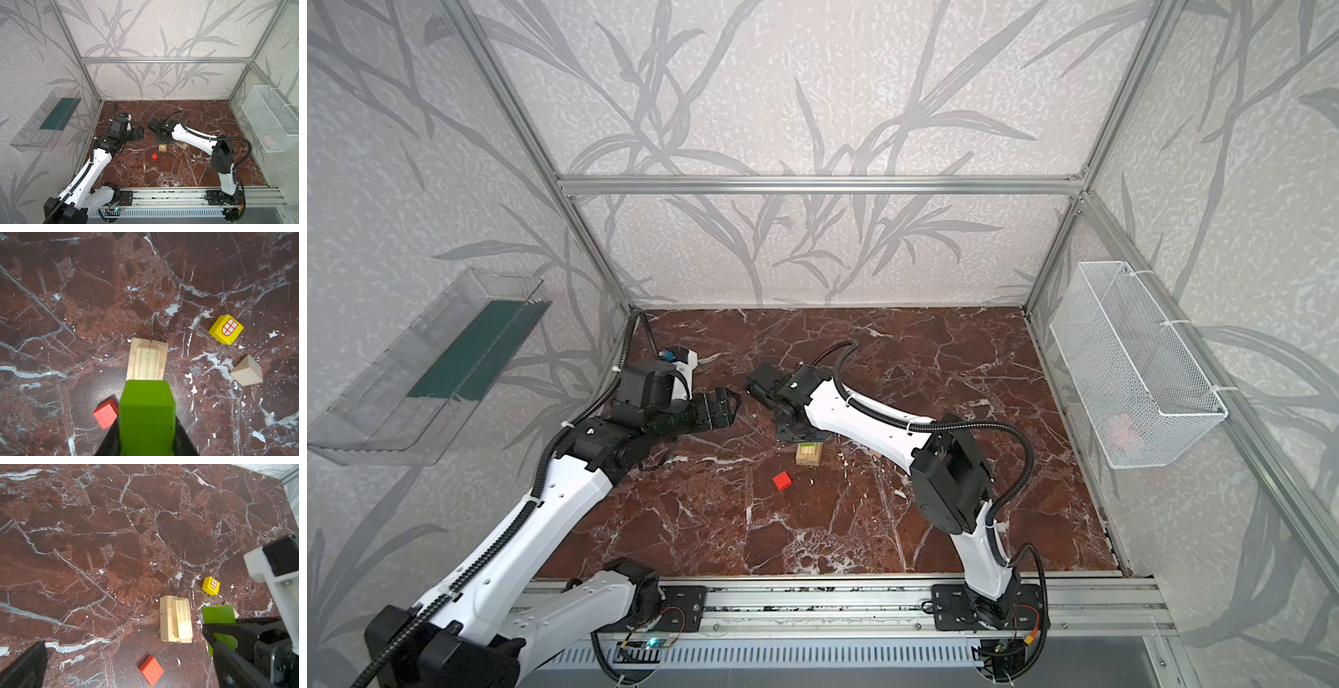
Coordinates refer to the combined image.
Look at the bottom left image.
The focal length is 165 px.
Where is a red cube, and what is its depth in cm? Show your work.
Position in the image: (152, 671)
Endpoints: (144, 663), (159, 678)
Size in the image = √((159 − 144)² + (678 − 663)²) = 21 px
True size ≈ 3.5 cm
Depth = focal length × true size / size in the image = 165 × 3.5 / 21 = 27.5 cm
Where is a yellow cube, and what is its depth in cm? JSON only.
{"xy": [211, 585], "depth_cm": 36.9}
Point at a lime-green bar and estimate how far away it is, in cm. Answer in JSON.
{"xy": [218, 614], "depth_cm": 22.6}
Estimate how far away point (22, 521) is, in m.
0.290
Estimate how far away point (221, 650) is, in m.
0.085
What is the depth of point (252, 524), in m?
0.518
